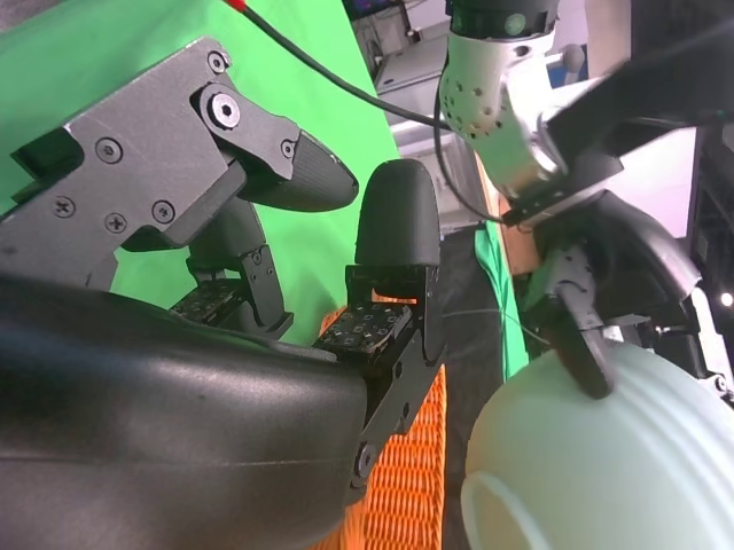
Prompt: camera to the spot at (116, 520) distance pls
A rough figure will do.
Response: approximately 0.06 meters

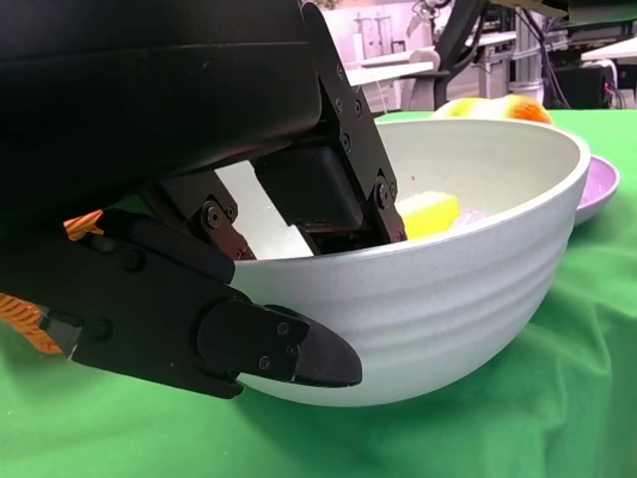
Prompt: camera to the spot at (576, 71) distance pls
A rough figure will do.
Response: approximately 2.66 meters

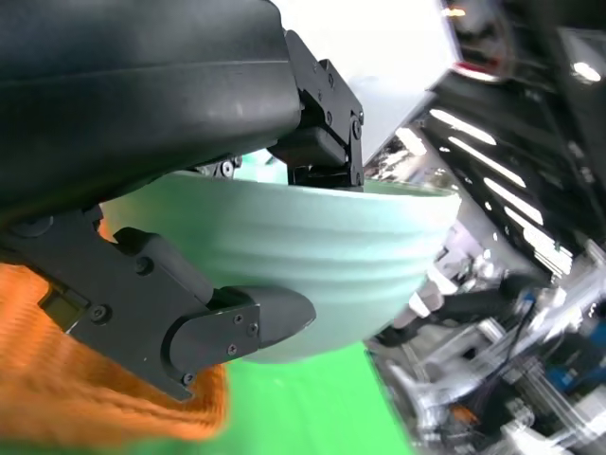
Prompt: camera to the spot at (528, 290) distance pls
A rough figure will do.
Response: approximately 1.75 meters

